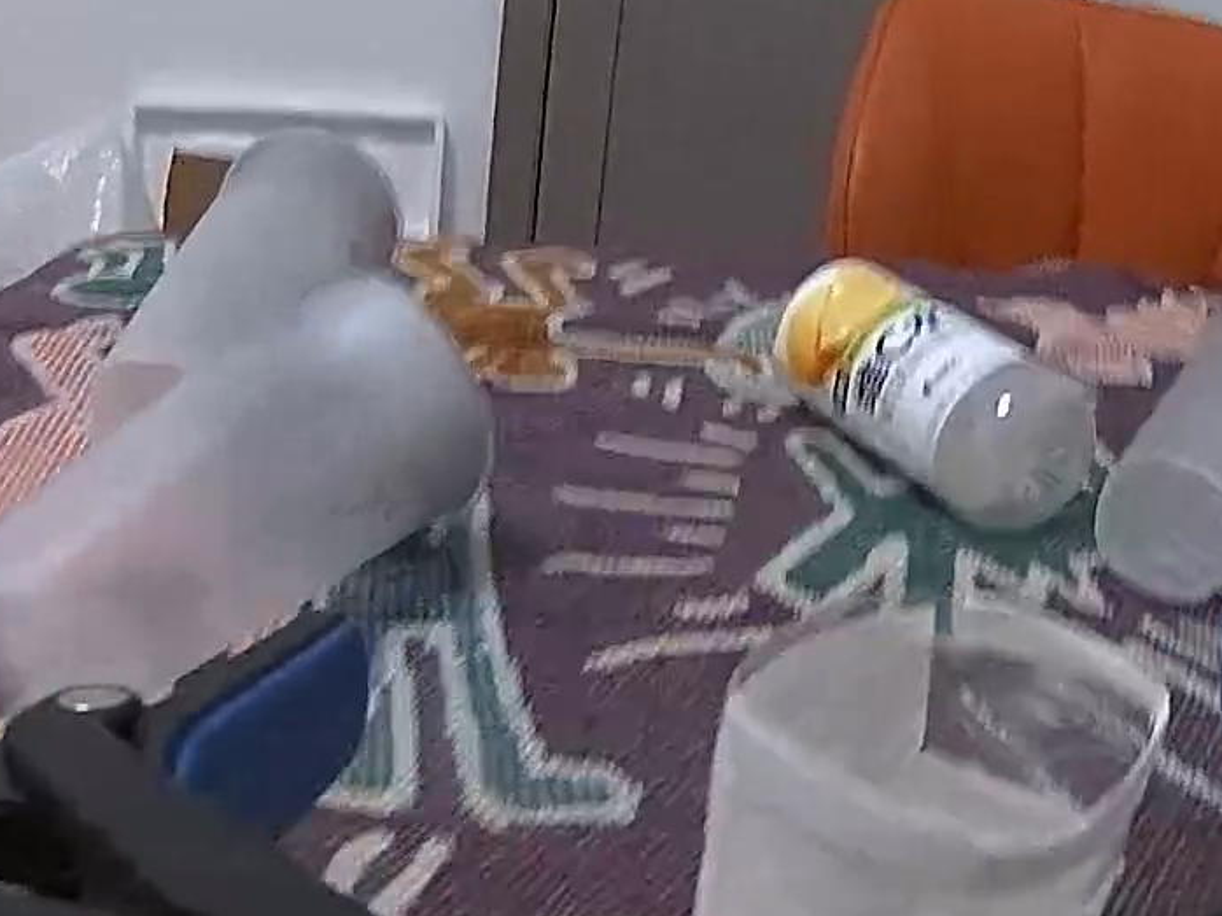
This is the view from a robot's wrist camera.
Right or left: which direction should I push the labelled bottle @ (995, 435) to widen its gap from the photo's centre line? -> right
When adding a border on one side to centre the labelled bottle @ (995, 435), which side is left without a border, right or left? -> left
